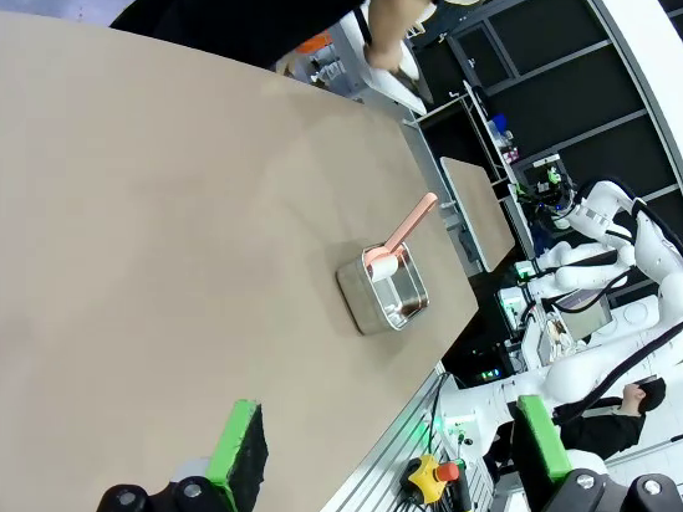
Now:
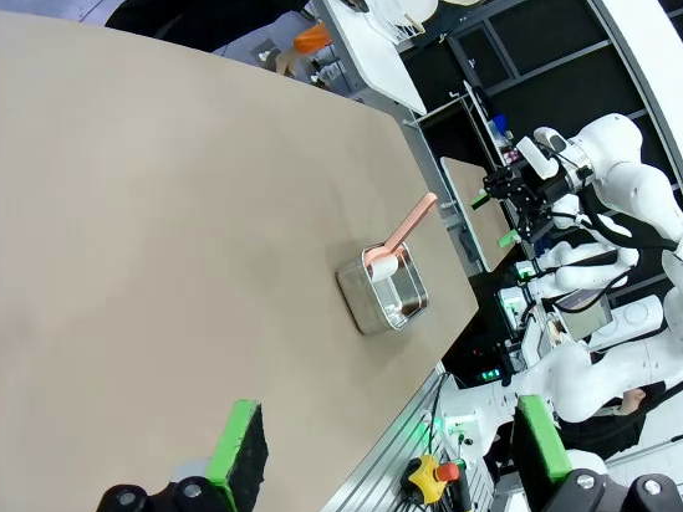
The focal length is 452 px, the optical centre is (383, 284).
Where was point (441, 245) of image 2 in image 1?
[440, 245]
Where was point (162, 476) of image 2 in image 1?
[162, 475]
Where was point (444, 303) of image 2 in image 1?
[444, 303]
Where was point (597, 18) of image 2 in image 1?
[597, 17]
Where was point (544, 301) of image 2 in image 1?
[543, 301]
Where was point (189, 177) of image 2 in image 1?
[189, 177]
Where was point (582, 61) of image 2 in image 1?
[582, 61]
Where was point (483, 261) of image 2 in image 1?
[483, 261]
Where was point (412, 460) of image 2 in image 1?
[412, 460]
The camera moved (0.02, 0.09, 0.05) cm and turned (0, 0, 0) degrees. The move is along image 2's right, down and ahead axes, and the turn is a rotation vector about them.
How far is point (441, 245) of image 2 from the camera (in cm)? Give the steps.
In image 1: (440, 245)
Lens distortion: small
Without the rotation = (440, 245) rotated by (0, 0, 0) degrees = (440, 245)
Parallax in x = 440 - 441 = -1 px, too small to triangulate
Depth by eye ≈ 112.4 cm
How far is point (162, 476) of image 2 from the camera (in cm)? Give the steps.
In image 1: (162, 475)
Lens distortion: too large to triangulate
Depth by eye ≈ 30.4 cm
